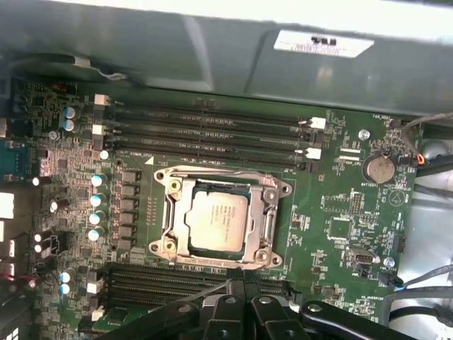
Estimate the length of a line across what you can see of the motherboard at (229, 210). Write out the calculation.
Actual span ~ 28.8 cm
Endpoints: (39, 210), (408, 210)
Span in the image = 408 - 39 = 369 px
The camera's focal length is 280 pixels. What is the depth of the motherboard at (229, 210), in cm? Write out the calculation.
Distance = focal length * actual span / span in the image = 280 * 28.8 / 369 = 21.9 cm
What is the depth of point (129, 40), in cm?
11.9
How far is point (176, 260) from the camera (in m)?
0.221
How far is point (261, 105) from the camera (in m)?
0.207
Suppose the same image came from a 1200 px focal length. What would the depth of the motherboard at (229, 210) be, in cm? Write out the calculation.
Distance = focal length * actual span / span in the image = 1200 * 28.8 / 369 = 93.7 cm
